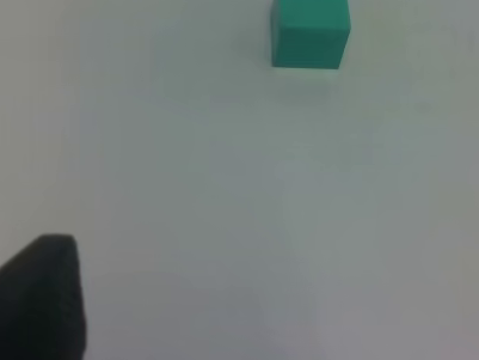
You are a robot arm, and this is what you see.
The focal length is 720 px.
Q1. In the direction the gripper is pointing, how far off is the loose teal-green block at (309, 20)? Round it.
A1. 27 centimeters

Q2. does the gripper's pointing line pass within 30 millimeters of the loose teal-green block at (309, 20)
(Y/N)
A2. N

